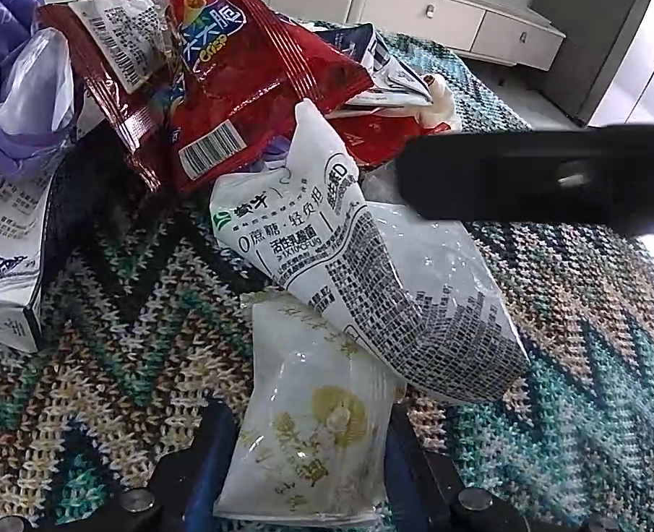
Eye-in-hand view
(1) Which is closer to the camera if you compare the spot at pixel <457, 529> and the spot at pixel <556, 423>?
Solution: The spot at pixel <457, 529>
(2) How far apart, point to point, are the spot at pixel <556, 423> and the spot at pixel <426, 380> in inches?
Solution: 3.2 inches
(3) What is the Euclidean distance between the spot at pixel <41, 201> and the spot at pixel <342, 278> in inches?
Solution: 3.7 inches
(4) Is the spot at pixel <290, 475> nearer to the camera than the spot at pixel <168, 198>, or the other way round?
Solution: The spot at pixel <290, 475>
